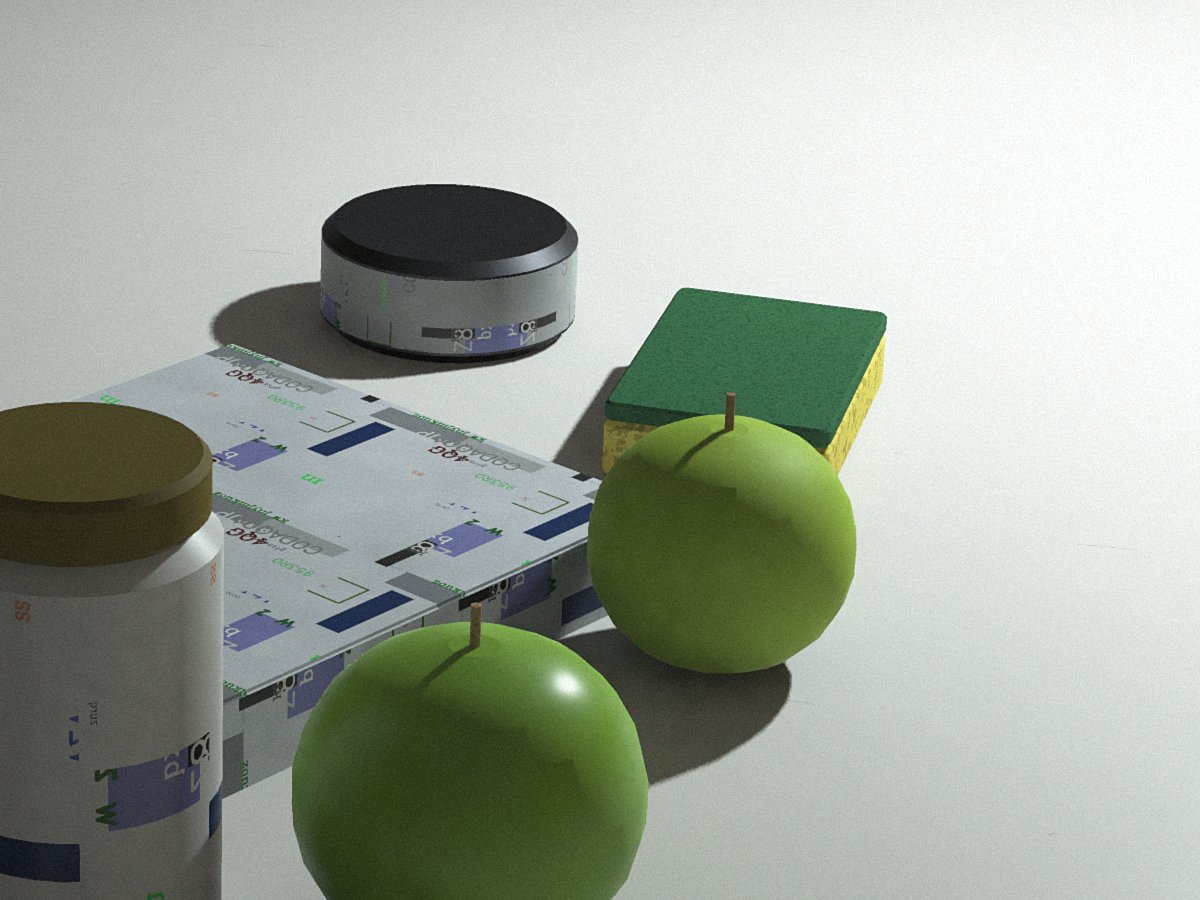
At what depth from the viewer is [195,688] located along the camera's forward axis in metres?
0.82

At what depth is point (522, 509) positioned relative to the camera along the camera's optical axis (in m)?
1.05

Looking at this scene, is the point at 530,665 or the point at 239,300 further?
the point at 239,300

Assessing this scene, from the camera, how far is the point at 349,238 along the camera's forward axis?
4.030 ft

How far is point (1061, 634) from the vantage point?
3.469 ft

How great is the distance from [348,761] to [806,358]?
365 mm

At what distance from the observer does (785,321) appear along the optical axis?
3.950 feet

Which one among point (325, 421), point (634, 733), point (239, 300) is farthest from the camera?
point (239, 300)

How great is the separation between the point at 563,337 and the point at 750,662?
0.27 m

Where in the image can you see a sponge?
(757, 360)

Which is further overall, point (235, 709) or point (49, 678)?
point (235, 709)

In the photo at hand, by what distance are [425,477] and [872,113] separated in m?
0.47

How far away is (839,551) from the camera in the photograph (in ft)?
3.29

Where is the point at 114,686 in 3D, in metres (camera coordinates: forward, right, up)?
(0.808, -0.104, -0.051)

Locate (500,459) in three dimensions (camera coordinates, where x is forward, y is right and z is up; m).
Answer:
(1.086, -0.029, -0.003)

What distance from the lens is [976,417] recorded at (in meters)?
1.20

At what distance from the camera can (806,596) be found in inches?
39.19

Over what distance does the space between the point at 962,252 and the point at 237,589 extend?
430 mm
